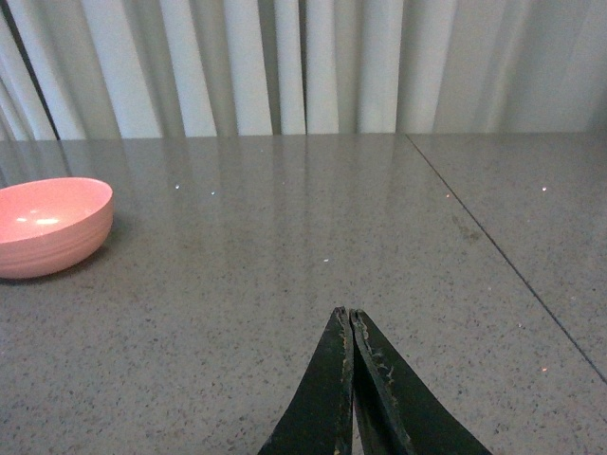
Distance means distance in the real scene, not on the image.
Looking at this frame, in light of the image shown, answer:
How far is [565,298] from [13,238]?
0.505m

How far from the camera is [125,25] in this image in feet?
2.053

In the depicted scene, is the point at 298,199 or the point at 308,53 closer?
the point at 298,199

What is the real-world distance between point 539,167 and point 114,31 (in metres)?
0.716

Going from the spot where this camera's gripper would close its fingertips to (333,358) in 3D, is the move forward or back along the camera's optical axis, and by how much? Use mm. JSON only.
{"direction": "back", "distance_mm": 23}

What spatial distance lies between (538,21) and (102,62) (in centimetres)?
76.3

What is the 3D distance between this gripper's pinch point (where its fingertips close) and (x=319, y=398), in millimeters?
34

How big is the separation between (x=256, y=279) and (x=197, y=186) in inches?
9.10

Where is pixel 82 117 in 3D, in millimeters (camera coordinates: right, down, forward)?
(-428, -223, 725)

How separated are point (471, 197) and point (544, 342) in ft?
0.793

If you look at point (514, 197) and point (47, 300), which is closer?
point (47, 300)

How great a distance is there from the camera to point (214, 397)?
0.759ft

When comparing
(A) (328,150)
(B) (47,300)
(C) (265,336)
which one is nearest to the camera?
(C) (265,336)

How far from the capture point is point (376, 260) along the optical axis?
357 millimetres

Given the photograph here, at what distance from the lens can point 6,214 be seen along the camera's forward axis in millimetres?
369

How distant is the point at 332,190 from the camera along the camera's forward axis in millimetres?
496

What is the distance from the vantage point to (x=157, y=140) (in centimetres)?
68.9

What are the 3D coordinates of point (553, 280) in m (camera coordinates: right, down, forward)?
(0.218, 0.042, 0.327)

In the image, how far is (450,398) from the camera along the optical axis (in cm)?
22.9

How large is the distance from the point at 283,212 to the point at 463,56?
493 millimetres

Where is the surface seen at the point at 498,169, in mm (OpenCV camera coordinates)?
(286, -93, 552)

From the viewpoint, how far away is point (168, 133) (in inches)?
29.28

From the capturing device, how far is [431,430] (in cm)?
6.1

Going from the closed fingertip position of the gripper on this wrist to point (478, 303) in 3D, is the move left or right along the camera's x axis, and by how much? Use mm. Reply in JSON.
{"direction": "right", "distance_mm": 133}

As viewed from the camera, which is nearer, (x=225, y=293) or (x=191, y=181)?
(x=225, y=293)

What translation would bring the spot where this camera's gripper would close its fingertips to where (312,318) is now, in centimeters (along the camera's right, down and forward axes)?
(-0.1, 4.4, 19.1)

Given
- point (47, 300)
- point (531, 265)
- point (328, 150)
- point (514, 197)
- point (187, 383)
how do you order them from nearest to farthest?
point (187, 383), point (47, 300), point (531, 265), point (514, 197), point (328, 150)
